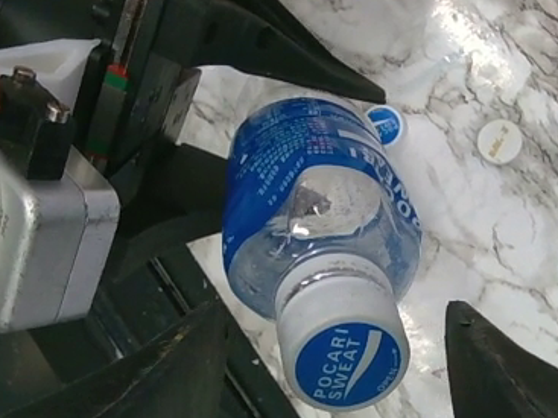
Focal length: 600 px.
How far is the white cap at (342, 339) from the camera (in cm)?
14.4
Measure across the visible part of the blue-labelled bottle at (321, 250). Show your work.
Physical span ~ 5.9 cm
Opposite edges: (224, 241), (418, 259)
Span in pixels = sqrt((418 - 224)**2 + (259 - 241)**2) = 195 px
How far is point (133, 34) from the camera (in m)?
0.178
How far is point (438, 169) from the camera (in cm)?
40.6
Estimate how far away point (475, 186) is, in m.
0.403
